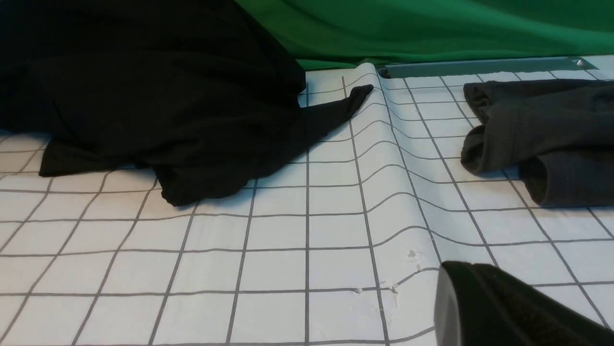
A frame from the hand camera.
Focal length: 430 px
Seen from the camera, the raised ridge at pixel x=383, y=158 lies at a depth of 386 mm.
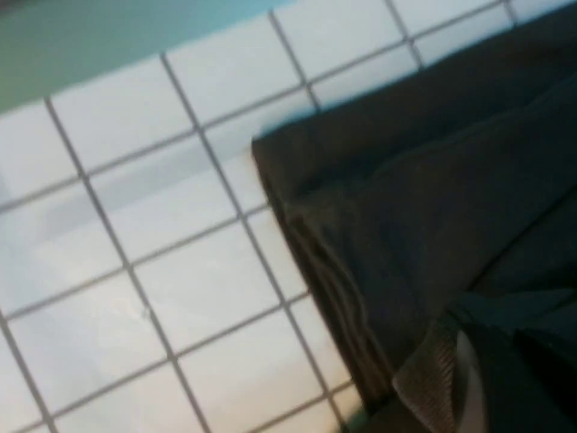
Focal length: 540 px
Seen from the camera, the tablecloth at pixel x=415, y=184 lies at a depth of 215 mm.
